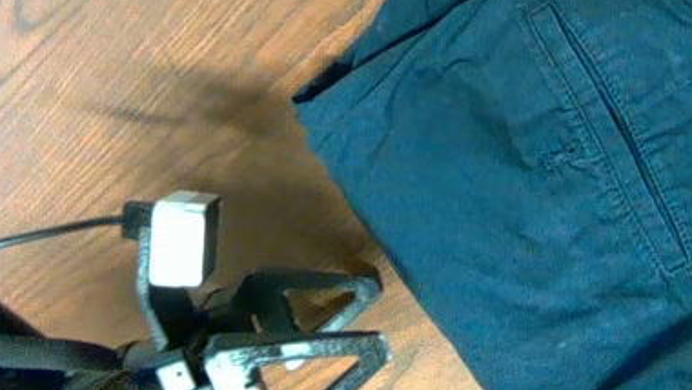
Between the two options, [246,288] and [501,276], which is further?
[246,288]

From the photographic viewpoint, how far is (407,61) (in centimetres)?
30.2

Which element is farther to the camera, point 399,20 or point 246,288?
point 246,288

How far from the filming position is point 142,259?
0.303 meters

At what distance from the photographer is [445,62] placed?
0.962ft

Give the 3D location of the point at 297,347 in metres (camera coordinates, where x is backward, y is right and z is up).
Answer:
(-0.271, -0.021, -0.068)

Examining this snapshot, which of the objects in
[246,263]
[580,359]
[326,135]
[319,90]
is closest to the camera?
[580,359]

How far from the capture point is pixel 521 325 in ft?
0.882

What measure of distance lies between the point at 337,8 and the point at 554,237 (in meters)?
0.211

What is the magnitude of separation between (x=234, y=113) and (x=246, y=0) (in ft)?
0.259

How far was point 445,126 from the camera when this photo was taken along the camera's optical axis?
0.948 feet

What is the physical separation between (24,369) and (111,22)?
1.016 feet

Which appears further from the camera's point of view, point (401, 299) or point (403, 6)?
point (401, 299)

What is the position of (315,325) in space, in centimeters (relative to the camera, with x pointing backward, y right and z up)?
(-39.0, -1.8, -8.4)

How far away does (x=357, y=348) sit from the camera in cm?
27.8

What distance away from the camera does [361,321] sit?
386mm

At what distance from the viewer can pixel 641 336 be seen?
248 millimetres

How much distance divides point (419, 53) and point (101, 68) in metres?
0.318

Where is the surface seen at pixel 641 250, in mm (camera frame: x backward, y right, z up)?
(-248, 132, -25)

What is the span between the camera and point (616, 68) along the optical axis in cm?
24.9

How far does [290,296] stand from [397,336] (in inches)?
2.99

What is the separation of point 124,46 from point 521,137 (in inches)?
13.94

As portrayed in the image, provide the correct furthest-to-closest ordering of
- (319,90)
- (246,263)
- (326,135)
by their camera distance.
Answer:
1. (246,263)
2. (319,90)
3. (326,135)
